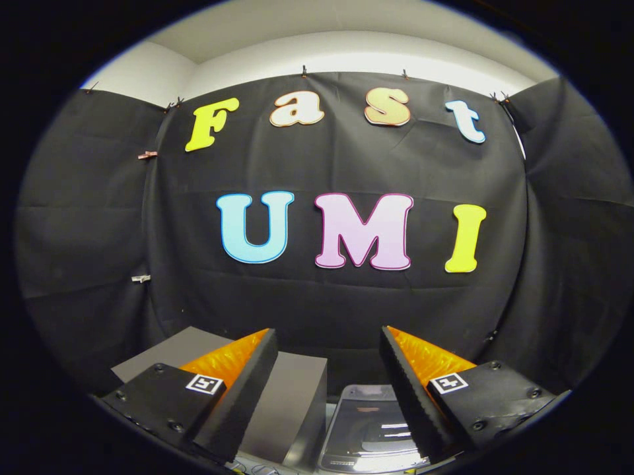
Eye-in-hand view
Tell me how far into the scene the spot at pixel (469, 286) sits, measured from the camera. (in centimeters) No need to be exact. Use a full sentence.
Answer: Seen from the camera, the spot at pixel (469, 286) lies at a depth of 48 centimeters.
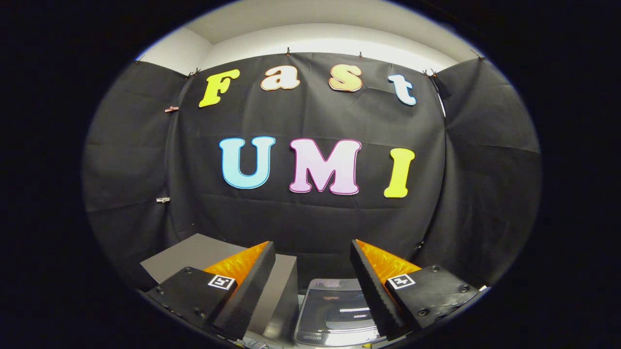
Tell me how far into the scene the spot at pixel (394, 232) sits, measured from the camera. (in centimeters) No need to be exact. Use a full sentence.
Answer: Seen from the camera, the spot at pixel (394, 232) lies at a depth of 55 centimeters.
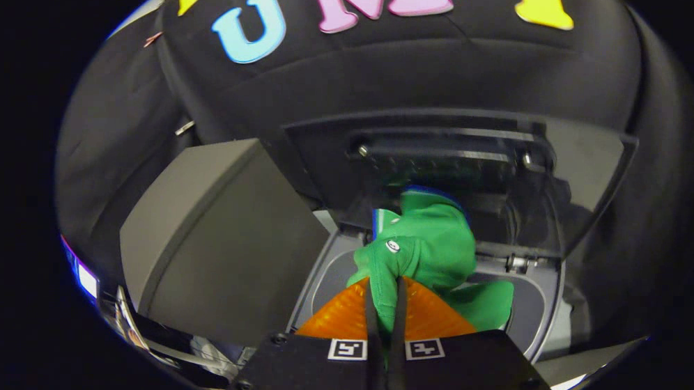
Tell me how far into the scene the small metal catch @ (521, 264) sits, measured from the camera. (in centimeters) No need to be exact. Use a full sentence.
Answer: Seen from the camera, the small metal catch @ (521, 264) lies at a depth of 25 centimeters.
